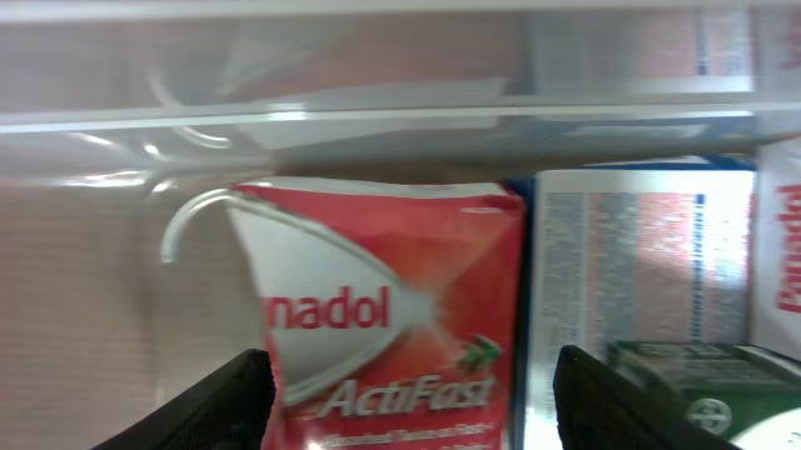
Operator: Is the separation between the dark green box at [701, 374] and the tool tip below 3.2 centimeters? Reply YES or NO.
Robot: NO
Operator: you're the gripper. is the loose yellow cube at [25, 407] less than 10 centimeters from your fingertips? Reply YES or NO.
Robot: I don't see a loose yellow cube.
